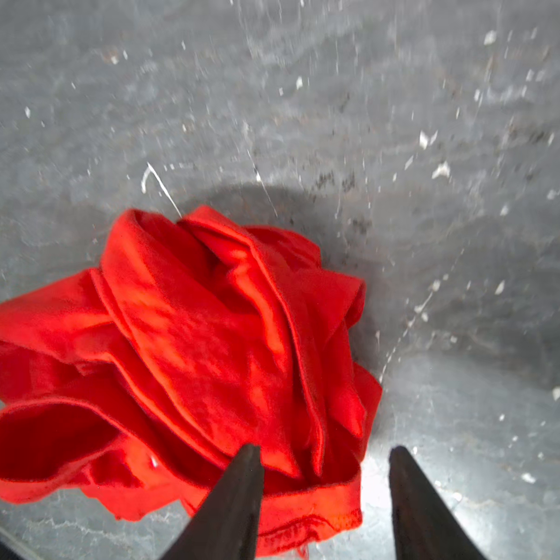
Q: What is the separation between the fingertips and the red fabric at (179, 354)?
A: The gap is 3.2in.
